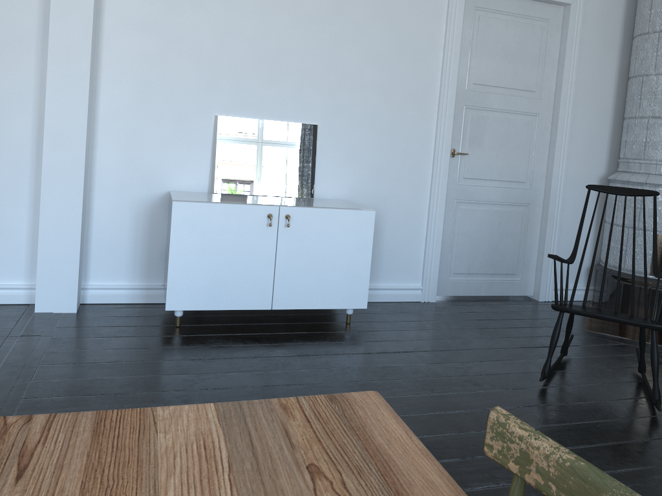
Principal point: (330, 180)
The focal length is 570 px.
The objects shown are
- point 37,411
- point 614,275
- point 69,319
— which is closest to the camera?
point 37,411

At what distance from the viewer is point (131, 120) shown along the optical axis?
11.6 ft

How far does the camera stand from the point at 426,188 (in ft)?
13.8

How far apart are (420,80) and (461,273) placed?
1.52 metres

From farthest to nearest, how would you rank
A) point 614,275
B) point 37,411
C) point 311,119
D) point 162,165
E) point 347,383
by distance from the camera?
point 614,275
point 311,119
point 162,165
point 347,383
point 37,411

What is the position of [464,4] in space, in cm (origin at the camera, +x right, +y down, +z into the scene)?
(97, -128, 413)

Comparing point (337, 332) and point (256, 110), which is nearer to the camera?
point (337, 332)

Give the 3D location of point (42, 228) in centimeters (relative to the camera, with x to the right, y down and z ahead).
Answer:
(-165, 28, 326)

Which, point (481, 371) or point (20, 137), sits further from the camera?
point (20, 137)

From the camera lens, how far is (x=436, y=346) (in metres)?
3.29

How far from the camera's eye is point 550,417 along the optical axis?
2.50m

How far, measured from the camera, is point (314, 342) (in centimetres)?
319

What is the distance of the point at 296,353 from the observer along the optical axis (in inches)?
118

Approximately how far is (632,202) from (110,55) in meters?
3.78

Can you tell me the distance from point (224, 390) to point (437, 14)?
2.94 m

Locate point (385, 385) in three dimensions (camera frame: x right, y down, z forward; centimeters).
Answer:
(26, 97, 269)

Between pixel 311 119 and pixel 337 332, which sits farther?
pixel 311 119

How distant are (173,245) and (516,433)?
2733 millimetres

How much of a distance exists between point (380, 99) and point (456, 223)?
1.14 m

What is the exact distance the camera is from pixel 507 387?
2783 millimetres

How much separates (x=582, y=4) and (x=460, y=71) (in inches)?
45.4

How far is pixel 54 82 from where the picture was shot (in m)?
3.22

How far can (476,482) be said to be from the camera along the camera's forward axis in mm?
1956
